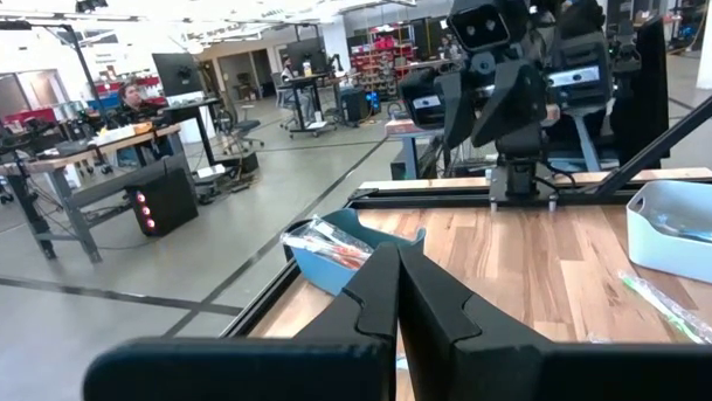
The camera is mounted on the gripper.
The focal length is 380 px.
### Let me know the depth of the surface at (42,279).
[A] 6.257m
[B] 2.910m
B

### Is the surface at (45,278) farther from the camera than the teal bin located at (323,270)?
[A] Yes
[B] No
A

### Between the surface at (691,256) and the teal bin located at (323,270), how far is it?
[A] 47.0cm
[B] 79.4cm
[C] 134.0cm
A

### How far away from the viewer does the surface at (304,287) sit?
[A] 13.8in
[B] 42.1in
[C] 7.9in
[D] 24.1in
D

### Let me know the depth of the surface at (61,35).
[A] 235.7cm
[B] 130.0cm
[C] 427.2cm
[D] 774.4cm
C

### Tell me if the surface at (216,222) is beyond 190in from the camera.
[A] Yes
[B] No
B

